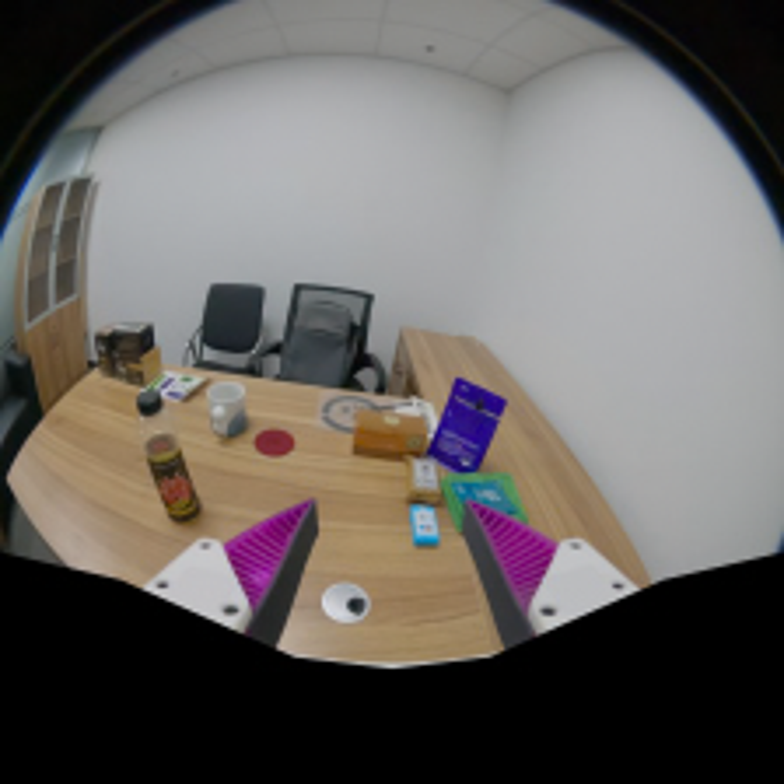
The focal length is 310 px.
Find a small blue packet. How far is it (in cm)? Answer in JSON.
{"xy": [425, 526], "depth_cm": 48.5}
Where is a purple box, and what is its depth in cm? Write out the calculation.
Pixel: (470, 428)
Edge pixels: (443, 420), (492, 439)
Span in the image = sqrt((492 - 443)^2 + (439 - 420)^2) = 53 px
Actual span ≈ 11.4 cm
Depth = focal length * actual span / span in the image = 310 * 11.4 / 53 = 66.7 cm
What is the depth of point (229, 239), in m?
1.508
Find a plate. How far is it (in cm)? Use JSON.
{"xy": [341, 411], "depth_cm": 78.4}
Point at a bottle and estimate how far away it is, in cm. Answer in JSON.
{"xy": [169, 481], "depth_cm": 33.9}
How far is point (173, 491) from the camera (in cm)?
34.7
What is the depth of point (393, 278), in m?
1.760
